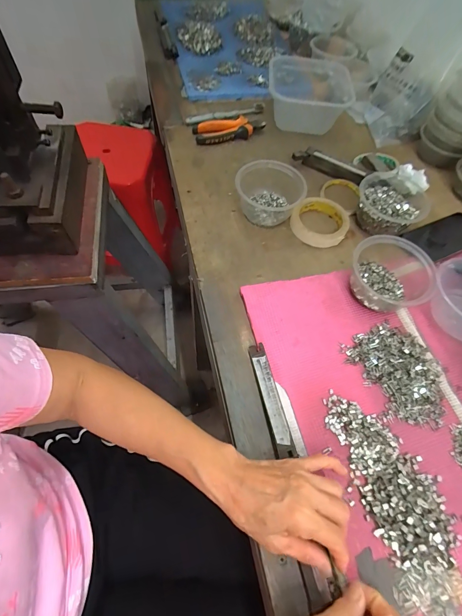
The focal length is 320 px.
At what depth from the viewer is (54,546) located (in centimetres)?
33.1

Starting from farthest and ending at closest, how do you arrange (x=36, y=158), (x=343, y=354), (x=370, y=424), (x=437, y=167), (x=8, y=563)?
(x=437, y=167), (x=36, y=158), (x=343, y=354), (x=370, y=424), (x=8, y=563)

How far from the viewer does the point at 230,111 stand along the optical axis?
0.67m

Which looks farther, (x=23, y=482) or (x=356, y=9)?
(x=356, y=9)

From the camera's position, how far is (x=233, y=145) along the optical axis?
63.8 centimetres

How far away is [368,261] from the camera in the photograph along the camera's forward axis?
488 mm

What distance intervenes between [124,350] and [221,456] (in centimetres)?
47.1

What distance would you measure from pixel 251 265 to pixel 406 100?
52.4 cm

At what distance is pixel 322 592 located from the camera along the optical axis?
11.98 inches

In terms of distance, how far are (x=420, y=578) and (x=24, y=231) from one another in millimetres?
652

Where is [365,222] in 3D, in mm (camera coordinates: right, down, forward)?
(228, -146, 539)

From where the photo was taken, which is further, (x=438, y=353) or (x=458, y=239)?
(x=458, y=239)

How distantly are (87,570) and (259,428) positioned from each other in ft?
0.86

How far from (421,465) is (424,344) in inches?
6.32

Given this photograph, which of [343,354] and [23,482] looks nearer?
[23,482]

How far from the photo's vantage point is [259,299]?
46.3cm

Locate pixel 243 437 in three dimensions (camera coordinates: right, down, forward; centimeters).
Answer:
(1.5, 15.6, 38.5)

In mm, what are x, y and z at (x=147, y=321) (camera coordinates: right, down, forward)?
(-309, 49, 1181)

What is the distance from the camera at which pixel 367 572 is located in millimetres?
319

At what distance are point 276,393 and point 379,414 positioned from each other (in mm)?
132

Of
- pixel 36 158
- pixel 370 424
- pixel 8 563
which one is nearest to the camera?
pixel 8 563

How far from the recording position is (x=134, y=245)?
86.8cm

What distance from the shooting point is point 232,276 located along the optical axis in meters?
0.49
